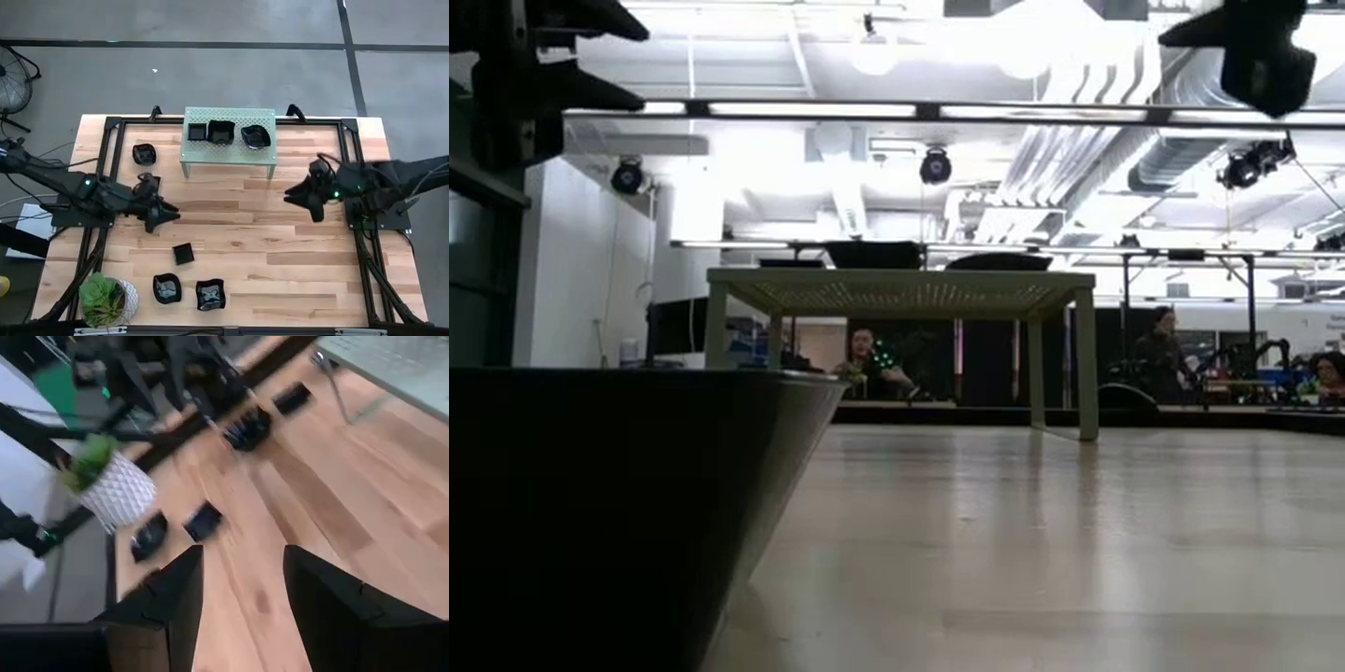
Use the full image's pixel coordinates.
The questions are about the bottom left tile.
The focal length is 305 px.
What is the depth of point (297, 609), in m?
0.093
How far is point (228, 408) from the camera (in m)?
0.672
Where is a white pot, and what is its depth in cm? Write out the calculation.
Location: (116, 484)
Endpoints: (98, 518), (140, 469)
Apparent size = sqrt((140 - 98)^2 + (518 - 469)^2) = 65 px
Actual size: about 13.4 cm
Distance = focal length * actual size / apparent size = 305 * 13.4 / 65 = 62.9 cm
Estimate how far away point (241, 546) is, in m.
0.450
